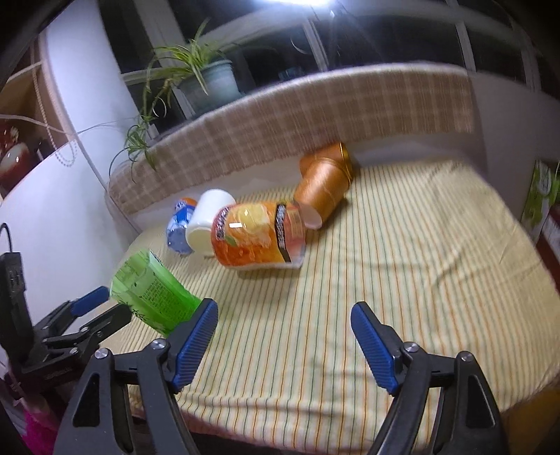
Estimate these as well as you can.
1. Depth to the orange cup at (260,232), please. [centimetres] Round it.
22
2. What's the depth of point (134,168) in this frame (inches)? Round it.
17
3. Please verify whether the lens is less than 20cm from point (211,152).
no
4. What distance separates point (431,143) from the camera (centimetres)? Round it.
32
